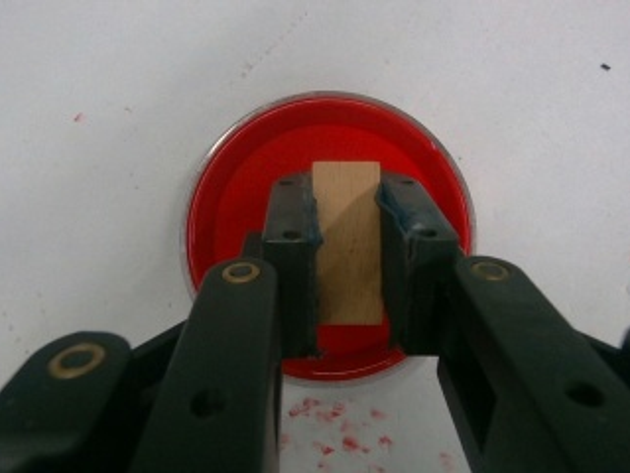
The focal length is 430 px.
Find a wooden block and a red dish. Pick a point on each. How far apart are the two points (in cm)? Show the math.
Wooden block: pixel (345, 182), depth: about 10.1 cm
Red dish: pixel (315, 127), depth: about 11.9 cm
Difference across the image: about 1.9 cm
Depth difference = 11.9 - 10.1 = 1.8 cm
Total distance = sqrt(difference across the image^2 + depth difference^2) = sqrt(1.9^2 + 1.8^2) = 2.6 cm
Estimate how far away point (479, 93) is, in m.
0.13
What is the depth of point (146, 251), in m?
0.13
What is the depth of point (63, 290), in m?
0.13
